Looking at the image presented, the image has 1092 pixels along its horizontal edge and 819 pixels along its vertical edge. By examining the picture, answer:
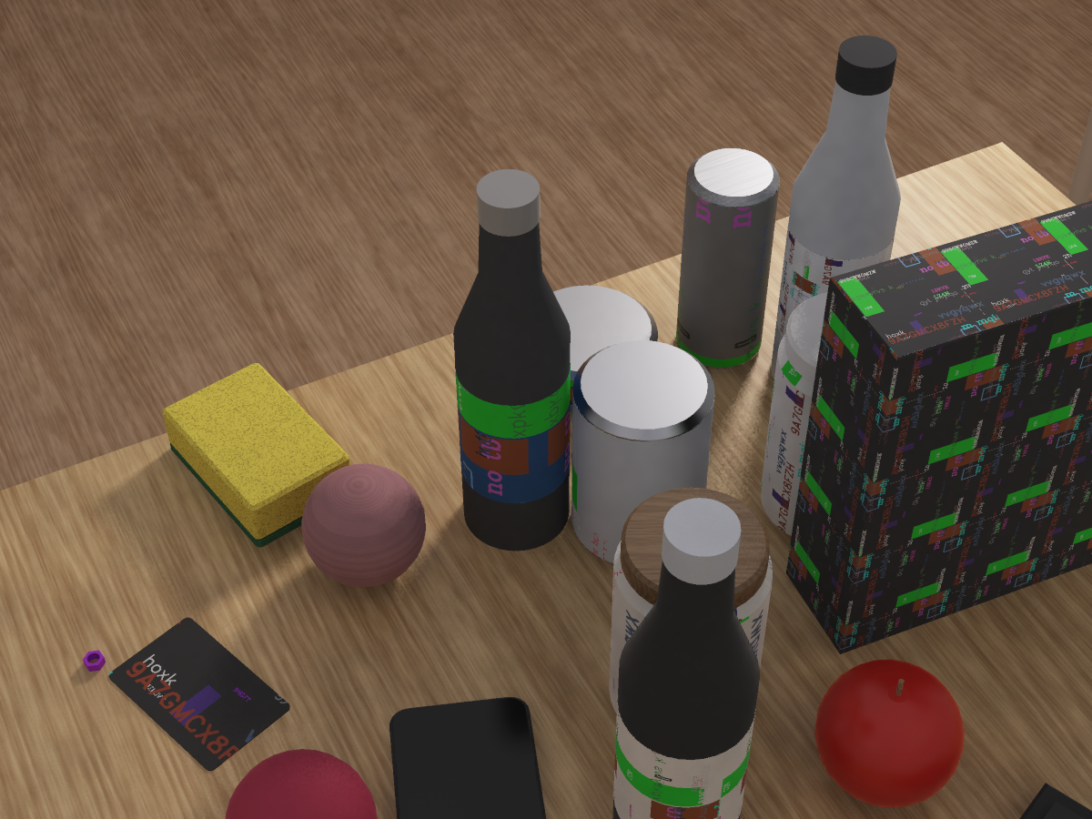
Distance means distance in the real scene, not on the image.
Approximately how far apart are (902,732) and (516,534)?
0.248 metres

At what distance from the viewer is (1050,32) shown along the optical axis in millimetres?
2877

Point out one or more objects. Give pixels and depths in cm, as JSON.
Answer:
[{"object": "can", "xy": [635, 435], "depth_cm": 87.3}, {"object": "nut", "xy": [91, 657], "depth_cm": 90.7}]

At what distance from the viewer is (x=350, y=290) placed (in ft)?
7.967

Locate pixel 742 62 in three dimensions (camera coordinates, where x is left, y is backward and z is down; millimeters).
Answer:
(-321, -2820, -569)

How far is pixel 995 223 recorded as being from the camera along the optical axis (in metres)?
1.158

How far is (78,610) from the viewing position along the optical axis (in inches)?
36.68

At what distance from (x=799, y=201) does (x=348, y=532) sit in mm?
307

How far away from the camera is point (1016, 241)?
0.810m

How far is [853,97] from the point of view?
35.44 inches

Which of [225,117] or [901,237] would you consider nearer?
[901,237]

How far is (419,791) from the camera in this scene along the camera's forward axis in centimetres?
84.2

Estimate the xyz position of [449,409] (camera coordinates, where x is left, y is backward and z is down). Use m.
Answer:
(0.058, -1.038, 0.000)

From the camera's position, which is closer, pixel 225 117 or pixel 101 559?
pixel 101 559

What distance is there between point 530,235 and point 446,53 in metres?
2.088

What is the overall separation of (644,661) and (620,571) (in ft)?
0.340

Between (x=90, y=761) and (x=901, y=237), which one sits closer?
(x=90, y=761)

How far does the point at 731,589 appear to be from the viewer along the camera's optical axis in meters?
0.682
